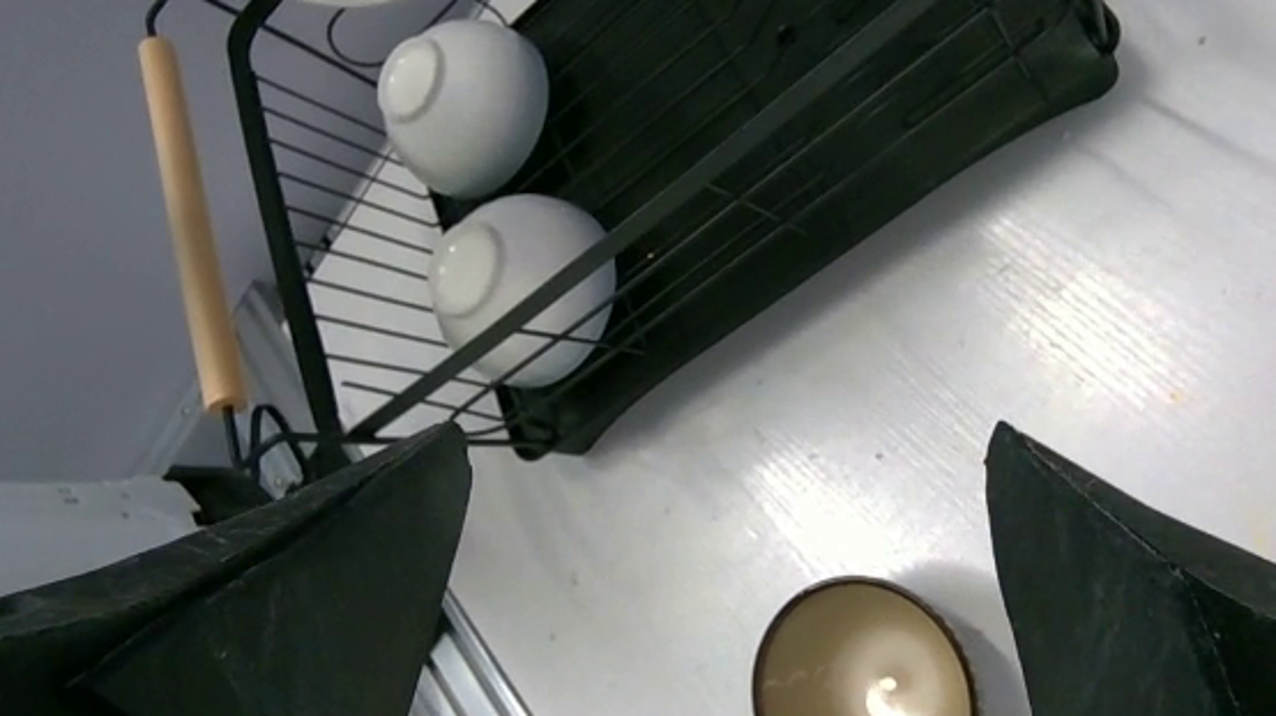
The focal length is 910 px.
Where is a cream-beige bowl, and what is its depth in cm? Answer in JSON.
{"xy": [862, 680], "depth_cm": 46.9}
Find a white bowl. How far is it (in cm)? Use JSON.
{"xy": [464, 88], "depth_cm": 55.4}
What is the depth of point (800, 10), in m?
0.55
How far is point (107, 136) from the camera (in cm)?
66.5
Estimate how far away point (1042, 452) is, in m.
0.12
